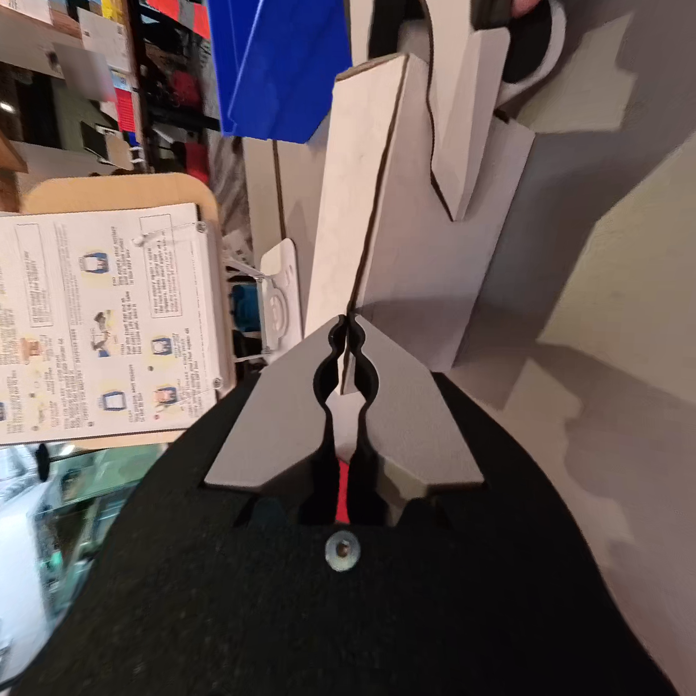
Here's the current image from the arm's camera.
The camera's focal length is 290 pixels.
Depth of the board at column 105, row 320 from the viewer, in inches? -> Somewhere near 14.6 in.
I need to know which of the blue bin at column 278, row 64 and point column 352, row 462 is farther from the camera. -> Point column 352, row 462, it's more distant.
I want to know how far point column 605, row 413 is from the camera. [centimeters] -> About 15.2 cm.
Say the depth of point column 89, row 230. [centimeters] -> Point column 89, row 230 sits about 36.3 cm away.
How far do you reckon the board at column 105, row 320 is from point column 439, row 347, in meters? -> Approximately 0.410 m.
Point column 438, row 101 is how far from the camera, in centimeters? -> Roughly 11.4 cm from the viewpoint.
